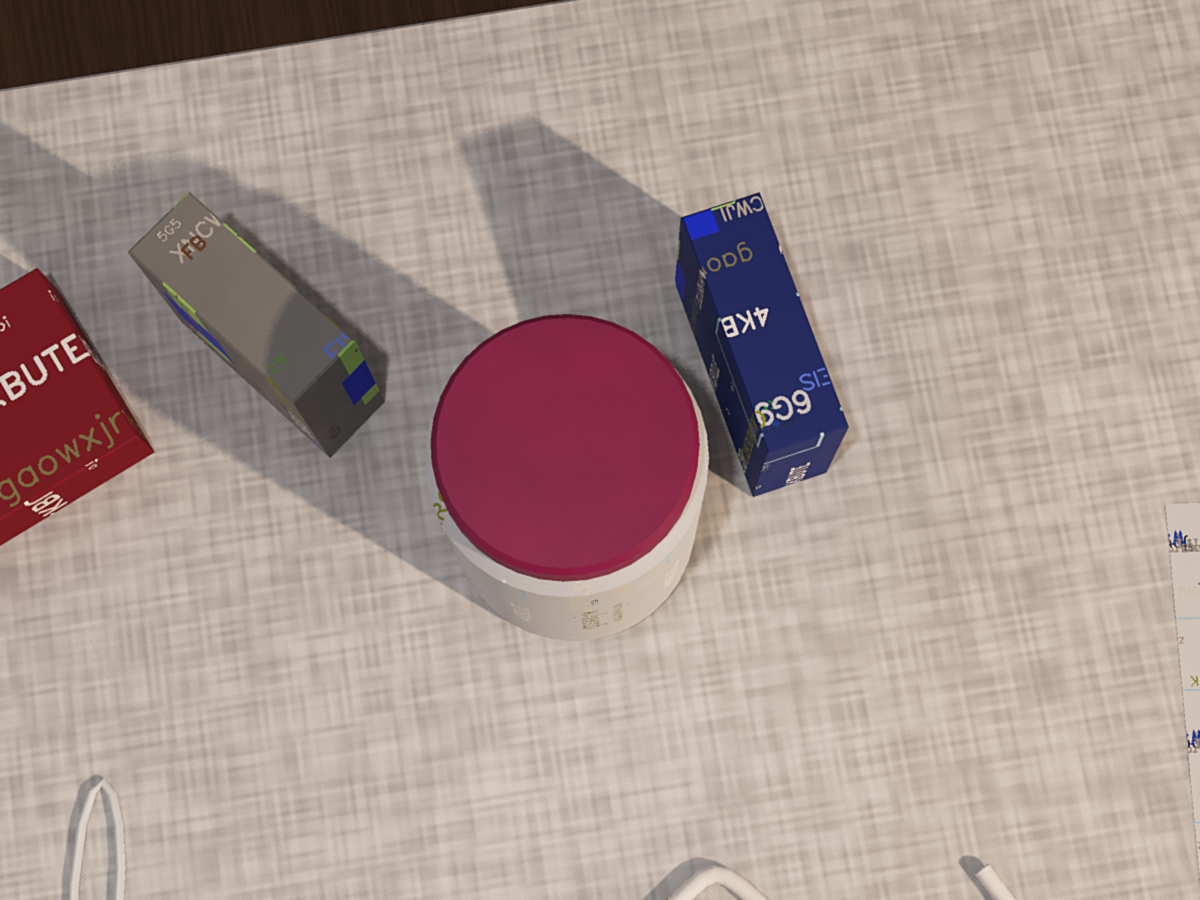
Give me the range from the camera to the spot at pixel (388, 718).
Approximately 66 centimeters.

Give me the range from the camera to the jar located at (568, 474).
Approximately 55 centimeters.

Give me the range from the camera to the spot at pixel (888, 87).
Approximately 72 centimeters.

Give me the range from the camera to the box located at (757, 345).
Approximately 62 centimeters.

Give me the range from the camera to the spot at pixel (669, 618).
Approximately 67 centimeters.

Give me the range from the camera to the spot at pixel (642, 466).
Approximately 55 centimeters.

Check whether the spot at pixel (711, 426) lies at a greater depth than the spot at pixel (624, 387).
yes

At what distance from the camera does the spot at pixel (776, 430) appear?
Close to 61 centimeters.

